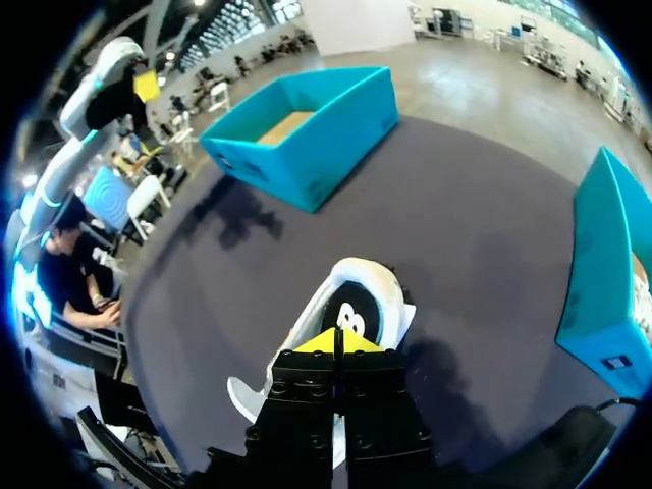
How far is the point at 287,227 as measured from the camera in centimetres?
34.6

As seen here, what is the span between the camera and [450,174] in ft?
1.008

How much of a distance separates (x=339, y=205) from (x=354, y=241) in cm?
7.4

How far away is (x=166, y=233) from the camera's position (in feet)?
1.629

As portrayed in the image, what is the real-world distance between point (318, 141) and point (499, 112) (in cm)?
247.9

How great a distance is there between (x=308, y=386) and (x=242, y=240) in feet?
1.138

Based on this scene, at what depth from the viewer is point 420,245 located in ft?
0.887

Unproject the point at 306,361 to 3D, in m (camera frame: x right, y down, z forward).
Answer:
(-0.014, 0.045, 0.079)

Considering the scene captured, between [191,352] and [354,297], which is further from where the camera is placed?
[191,352]

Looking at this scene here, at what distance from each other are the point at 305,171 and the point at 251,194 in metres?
0.201

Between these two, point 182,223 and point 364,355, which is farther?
point 182,223

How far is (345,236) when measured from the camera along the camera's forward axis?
30.8 cm

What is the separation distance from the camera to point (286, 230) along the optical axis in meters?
0.345

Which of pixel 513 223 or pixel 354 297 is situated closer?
pixel 354 297

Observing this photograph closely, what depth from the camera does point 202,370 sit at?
0.268 m

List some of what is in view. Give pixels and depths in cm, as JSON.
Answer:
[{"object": "dark insole", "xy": [351, 319], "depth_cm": 17.9}]

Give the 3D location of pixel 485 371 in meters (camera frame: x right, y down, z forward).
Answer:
(0.167, 0.139, 0.176)

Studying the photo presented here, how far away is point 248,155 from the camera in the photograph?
287 mm
